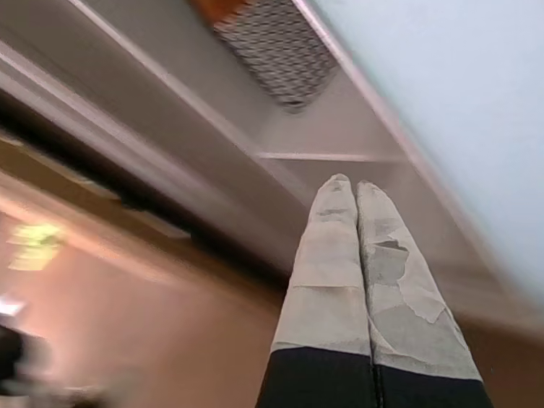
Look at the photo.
What distance is there between the spot at (246,42) and the spot at (272,93)? Answer in centimetres.
=> About 10.5 cm
I want to know how far the spot at (159,161) is from the camera. Answer in centimetres.
=> About 81.6 cm
dist the spot at (165,67) to the spot at (288,140)? Answer in centimetres.
=> About 25.3 cm
Give me the depth of the spot at (272,93). Answer in centimetres.
=> About 85.6 cm
How far back from the lens is the spot at (165,67)? Answer in centimetres.
=> About 79.4 cm
